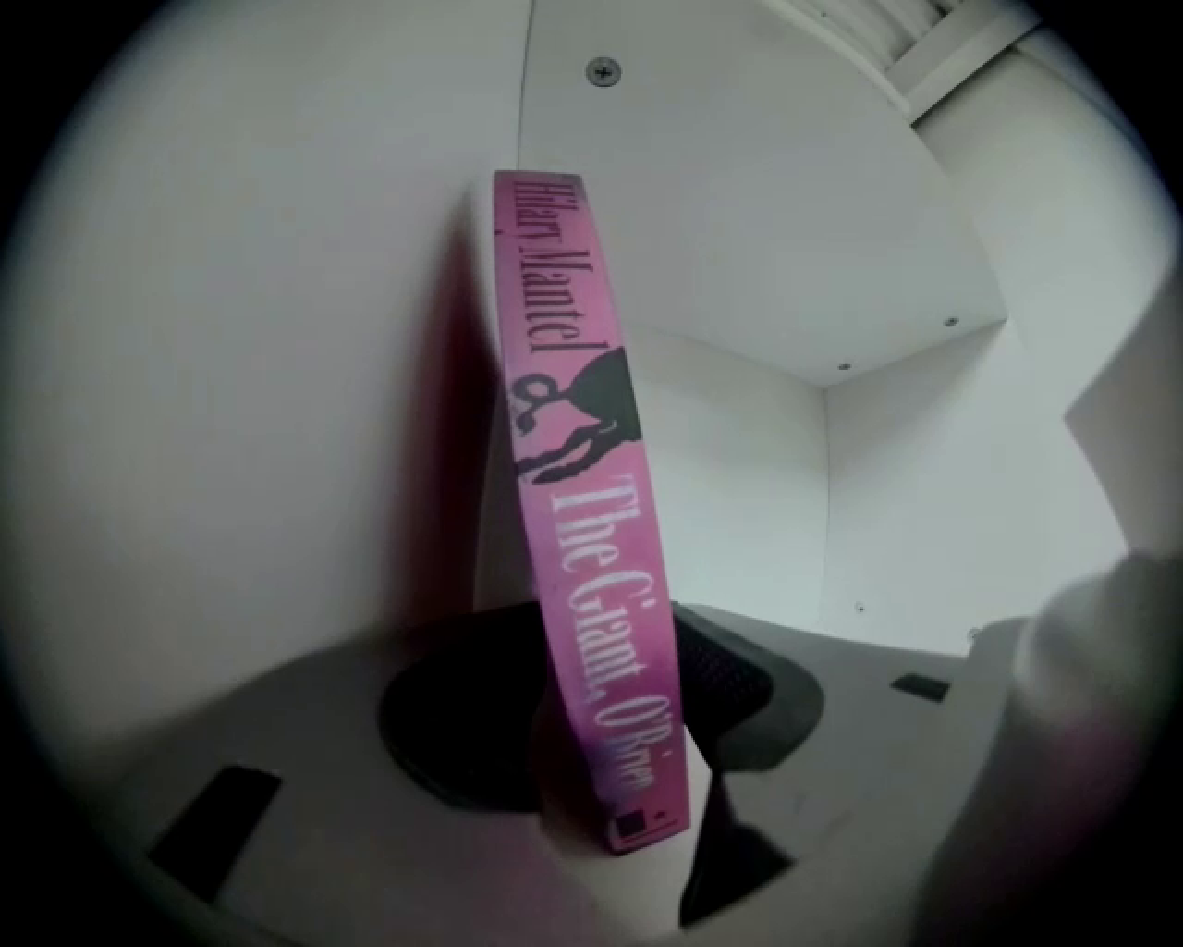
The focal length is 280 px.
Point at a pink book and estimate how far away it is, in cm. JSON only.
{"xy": [585, 489], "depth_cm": 6.5}
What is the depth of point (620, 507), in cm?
6.7
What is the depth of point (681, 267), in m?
0.172
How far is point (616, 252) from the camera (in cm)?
16.7
